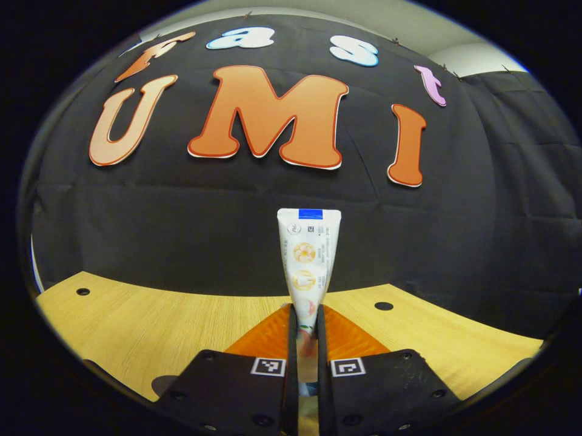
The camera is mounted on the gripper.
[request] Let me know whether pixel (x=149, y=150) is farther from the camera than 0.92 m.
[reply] No
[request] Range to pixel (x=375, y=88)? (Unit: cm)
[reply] About 44.9 cm.
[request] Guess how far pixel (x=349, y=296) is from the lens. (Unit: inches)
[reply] Somewhere near 22.2 in.
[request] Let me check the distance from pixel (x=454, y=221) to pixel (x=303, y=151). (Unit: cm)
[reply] roughly 70.1 cm
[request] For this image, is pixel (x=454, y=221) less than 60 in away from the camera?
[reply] Yes
